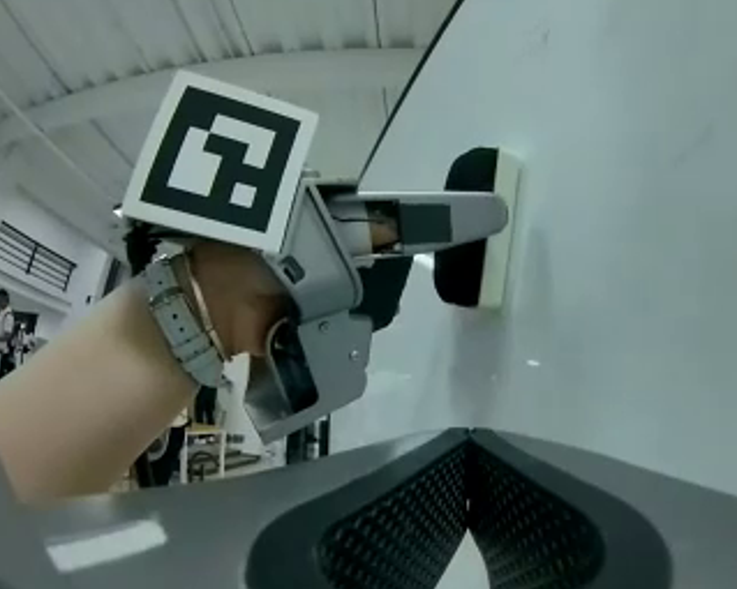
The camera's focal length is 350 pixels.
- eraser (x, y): x=467, y=278
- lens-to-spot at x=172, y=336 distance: 0.15 m
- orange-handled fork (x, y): not in view
